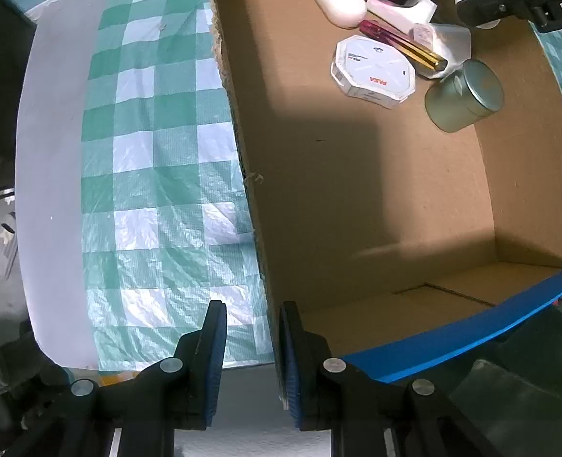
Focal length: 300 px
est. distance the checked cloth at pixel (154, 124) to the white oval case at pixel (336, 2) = 7 inches
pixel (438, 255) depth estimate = 9 inches
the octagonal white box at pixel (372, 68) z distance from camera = 8 inches
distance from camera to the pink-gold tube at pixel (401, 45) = 7 inches
